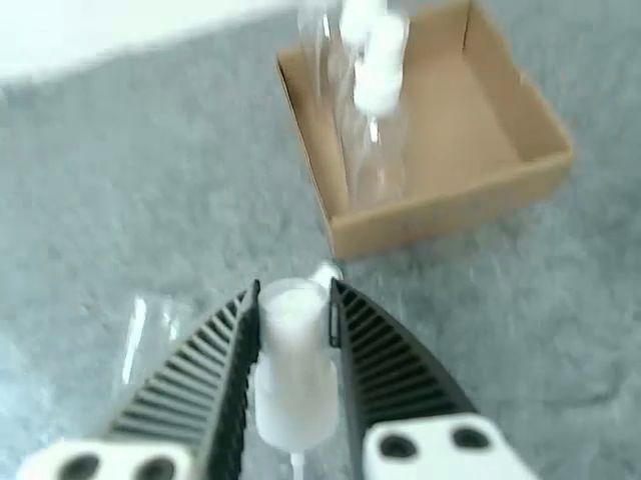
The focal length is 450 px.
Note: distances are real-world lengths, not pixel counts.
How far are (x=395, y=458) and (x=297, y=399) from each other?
66 millimetres

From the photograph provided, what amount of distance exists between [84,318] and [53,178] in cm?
14.2

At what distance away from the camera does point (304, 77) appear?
36.2cm

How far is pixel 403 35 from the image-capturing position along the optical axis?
20.6 cm

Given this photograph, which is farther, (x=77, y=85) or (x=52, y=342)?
(x=77, y=85)

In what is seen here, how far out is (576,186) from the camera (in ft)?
1.06

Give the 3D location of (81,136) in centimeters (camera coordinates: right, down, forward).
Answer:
(-21.5, -9.6, 41.1)

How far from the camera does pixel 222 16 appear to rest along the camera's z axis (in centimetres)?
44.3

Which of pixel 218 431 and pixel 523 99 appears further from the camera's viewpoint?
pixel 523 99

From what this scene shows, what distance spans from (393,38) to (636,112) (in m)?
0.25

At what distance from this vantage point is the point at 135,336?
0.32 meters

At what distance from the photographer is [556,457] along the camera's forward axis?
0.825 feet

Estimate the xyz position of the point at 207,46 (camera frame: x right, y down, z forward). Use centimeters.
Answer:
(-10.8, -19.1, 44.1)

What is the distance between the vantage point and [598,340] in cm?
27.6

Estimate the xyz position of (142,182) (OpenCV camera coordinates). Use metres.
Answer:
(-0.147, -0.050, 0.379)

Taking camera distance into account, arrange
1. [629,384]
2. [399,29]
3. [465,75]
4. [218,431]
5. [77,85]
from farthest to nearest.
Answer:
[77,85]
[465,75]
[629,384]
[399,29]
[218,431]

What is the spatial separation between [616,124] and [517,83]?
91 mm

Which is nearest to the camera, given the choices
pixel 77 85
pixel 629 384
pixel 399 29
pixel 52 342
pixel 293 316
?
pixel 293 316

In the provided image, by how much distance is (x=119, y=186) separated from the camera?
381 millimetres

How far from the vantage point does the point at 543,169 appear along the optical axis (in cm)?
27.5

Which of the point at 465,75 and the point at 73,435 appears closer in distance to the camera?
the point at 73,435

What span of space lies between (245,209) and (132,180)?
10.7 cm

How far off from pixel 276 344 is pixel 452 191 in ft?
0.60
